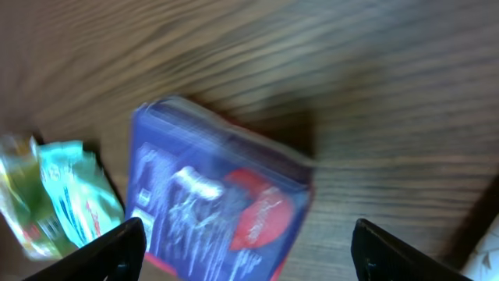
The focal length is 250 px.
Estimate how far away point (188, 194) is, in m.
0.158
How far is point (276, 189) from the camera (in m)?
0.137
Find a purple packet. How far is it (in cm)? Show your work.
Pixel: (219, 197)
Edges: (130, 163), (293, 241)
Size in the image = √((293 − 130)² + (241 − 163)²) = 181 px
Physical size ≈ 11.4 cm
Depth = focal length × physical size / size in the image = 250 × 11.4 / 181 = 15.7 cm
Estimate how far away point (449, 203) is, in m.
0.162
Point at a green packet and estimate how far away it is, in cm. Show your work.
Pixel: (87, 206)
Edges: (51, 201), (104, 174)
Size in the image = √((104 − 51)² + (201 − 174)²) = 59 px
Physical size ≈ 6.3 cm
Depth = focal length × physical size / size in the image = 250 × 6.3 / 59 = 26.7 cm
